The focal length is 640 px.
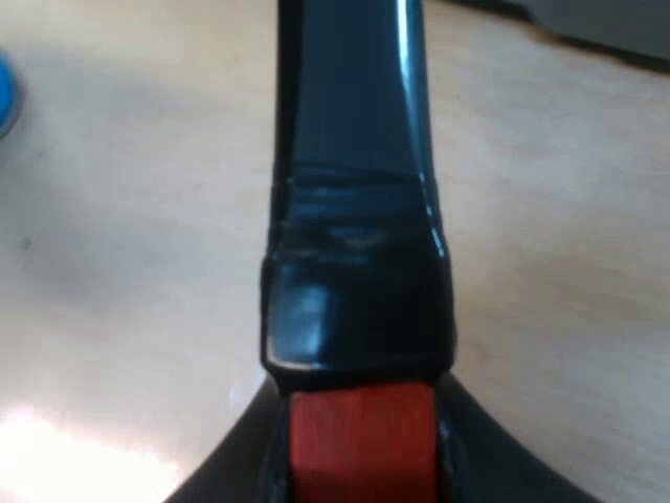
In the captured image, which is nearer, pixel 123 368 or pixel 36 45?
pixel 123 368

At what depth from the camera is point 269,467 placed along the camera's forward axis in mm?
77

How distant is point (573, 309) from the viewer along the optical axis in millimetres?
260

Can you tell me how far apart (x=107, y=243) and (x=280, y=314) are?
20.1 centimetres

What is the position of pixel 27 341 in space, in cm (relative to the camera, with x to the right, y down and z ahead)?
(-12.7, 3.1, 26.0)

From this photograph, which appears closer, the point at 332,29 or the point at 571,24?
the point at 332,29

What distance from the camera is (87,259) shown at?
0.27 metres

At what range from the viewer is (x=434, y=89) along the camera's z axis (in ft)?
0.91

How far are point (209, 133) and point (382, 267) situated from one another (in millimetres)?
205

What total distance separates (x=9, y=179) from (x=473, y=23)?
210 millimetres

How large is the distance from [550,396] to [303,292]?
19.4 centimetres

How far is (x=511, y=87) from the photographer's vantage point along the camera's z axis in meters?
0.28

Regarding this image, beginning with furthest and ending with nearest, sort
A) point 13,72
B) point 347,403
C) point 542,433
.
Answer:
point 13,72 → point 542,433 → point 347,403

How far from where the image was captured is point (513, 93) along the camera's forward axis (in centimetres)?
27.7

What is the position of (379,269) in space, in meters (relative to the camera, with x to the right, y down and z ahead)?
(0.005, 0.001, 0.088)

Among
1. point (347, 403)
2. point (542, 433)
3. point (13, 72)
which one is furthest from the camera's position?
point (13, 72)

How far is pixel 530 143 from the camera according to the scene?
27.3cm

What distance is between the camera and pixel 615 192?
26.9cm

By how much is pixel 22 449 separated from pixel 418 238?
0.23 m

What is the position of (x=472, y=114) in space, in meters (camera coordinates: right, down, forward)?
(0.055, -0.064, 0.276)

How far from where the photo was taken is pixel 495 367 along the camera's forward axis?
0.842 feet

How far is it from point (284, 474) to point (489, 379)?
18.5cm
